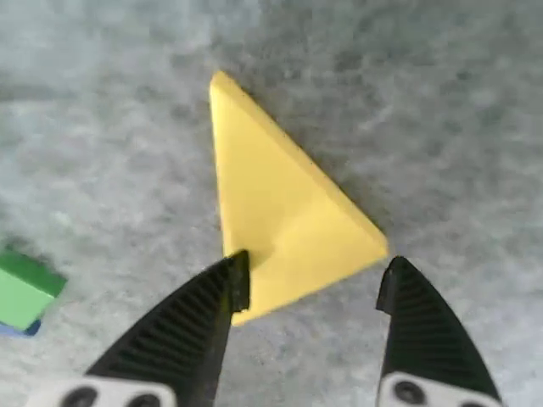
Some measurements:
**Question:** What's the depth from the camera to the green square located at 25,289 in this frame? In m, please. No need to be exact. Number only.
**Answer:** 0.14

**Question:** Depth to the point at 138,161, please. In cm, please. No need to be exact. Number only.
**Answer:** 11

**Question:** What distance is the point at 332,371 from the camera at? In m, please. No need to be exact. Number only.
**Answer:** 0.18

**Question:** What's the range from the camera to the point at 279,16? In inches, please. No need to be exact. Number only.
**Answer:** 3

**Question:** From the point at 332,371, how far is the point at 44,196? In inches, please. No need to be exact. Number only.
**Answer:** 5

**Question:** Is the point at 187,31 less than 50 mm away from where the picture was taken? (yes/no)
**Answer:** no

